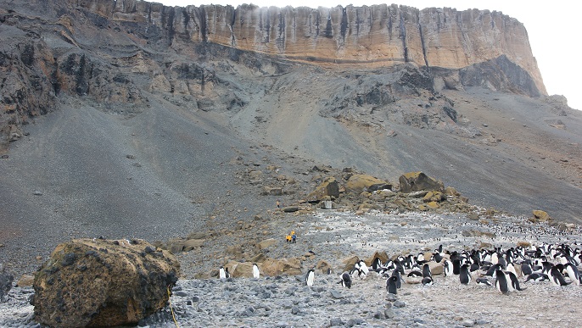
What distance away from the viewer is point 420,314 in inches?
325

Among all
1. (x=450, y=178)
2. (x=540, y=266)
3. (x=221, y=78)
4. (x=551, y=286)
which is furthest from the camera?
(x=221, y=78)

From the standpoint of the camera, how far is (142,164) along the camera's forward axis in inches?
1406

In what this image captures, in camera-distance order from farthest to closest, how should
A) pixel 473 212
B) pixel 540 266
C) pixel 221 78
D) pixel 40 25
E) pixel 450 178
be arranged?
1. pixel 221 78
2. pixel 40 25
3. pixel 450 178
4. pixel 473 212
5. pixel 540 266

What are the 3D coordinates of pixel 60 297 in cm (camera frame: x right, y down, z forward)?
(-402, 234, 746)

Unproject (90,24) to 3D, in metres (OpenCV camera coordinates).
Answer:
(-27.55, -19.22, 58.72)

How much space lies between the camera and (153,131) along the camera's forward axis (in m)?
42.5

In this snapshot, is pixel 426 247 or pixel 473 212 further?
pixel 473 212

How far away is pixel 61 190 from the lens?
2825 centimetres

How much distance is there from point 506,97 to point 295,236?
2432 inches

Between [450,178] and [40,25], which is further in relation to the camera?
[40,25]

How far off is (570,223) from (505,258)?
65.7 ft

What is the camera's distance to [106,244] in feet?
27.0

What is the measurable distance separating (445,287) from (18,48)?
141 ft

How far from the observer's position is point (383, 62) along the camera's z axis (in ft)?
223

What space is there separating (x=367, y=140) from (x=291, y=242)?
3058 centimetres

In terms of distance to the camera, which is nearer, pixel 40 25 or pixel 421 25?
pixel 40 25

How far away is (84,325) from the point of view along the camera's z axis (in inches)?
291

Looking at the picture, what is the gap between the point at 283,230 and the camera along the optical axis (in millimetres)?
22391

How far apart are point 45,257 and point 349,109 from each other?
40707mm

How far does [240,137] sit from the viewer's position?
48688 millimetres

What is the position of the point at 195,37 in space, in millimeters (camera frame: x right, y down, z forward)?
(-15036, -19915, 67375)

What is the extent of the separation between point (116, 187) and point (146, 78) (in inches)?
1192
